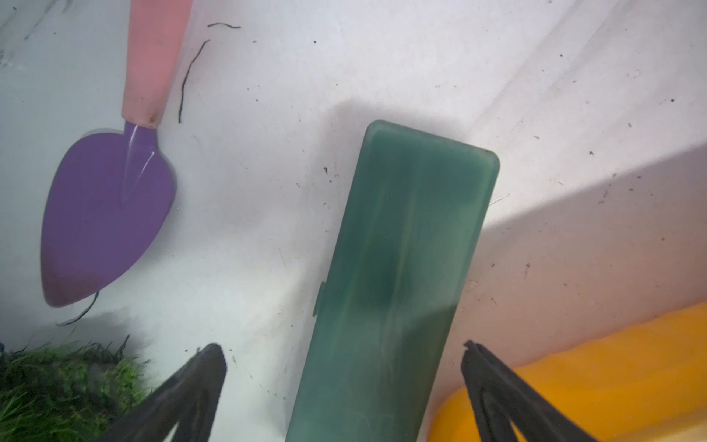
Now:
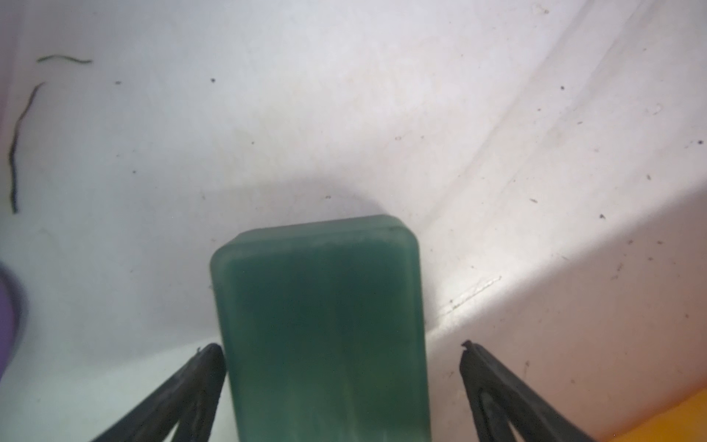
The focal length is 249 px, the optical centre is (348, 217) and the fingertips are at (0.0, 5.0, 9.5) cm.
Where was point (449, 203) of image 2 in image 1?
[472, 135]
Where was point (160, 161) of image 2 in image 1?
[274, 94]
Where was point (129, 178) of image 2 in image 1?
[253, 104]
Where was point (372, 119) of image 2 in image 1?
[420, 72]
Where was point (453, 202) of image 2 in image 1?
[475, 135]
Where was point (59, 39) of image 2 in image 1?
[222, 13]
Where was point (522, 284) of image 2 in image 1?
[526, 201]
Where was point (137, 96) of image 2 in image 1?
[265, 50]
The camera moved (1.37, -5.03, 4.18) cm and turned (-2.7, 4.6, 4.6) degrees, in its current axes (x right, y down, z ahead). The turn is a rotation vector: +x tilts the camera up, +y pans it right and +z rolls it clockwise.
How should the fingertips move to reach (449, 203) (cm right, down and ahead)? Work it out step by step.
Match in image 1: (472, 135)
Lens distortion: small
With the camera's turn undone = (472, 135) rotated by (2.7, -4.6, -4.6) degrees = (443, 116)
Disparity in y = 116 - 203 = -87 px
Pixels from centre = 116 - 217 = -101 px
Depth = (focal length · move down - pixels from centre · move ahead) / disparity = (249 · (-5.03) - (-101) · 4.18) / (-87) = (-1252.47 - (-422.18)) / (-87) = -830.29 / (-87) = 9.5 cm
Right of the camera = (x - centre x) · depth / focal length = (449 - 348) · 9.5 / 249 = 3.9 cm
Down from the camera = (y - centre y) · depth / focal length = (203 - 217) · 9.5 / 249 = -0.5 cm
From the fingertips = (right, down, depth) - fingertips = (3.9, -0.5, 9.5) - (0.0, 5.0, 9.5) = (3.9, -5.5, 0.0) cm
Would the fingertips close on that exact spot? no
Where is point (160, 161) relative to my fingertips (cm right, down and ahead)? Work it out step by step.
Match in image 1: (274, 94)
Lens distortion: small
With the camera's turn undone = (274, 94) rotated by (2.7, -4.6, -4.6) degrees = (239, 83)
Disparity in x = 239 - 160 = 79 px
Pixels from centre = 239 - 348 = -109 px
Depth = (focal length · move right - pixels from centre · move ahead) / disparity = (249 · 1.37 - (-109) · 4.18) / 79 = (341.13 - (-455.62)) / 79 = 796.75 / 79 = 10.1 cm
Right of the camera ≈ -7.6 cm
Down from the camera ≈ -2.1 cm
From the fingertips = (right, down, depth) - fingertips = (-7.6, -2.1, 10.1) - (0.0, 5.0, 9.5) = (-7.6, -7.1, 0.6) cm
Would the fingertips close on that exact spot? no
